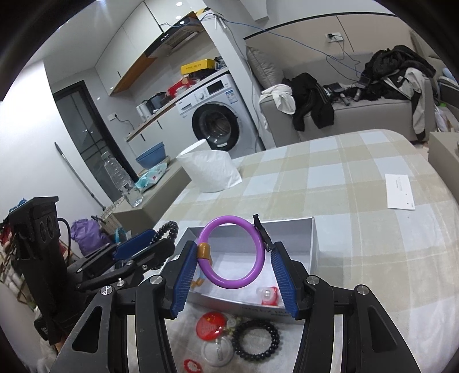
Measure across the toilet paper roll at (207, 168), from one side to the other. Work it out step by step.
Actual size: about 12.2 cm
Edge pixels: (191, 180), (228, 154)
Size in pixels = sqrt((228 - 191)^2 + (180 - 154)^2) = 45 px
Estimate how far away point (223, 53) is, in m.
1.011
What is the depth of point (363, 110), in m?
0.753
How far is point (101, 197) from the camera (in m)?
1.216
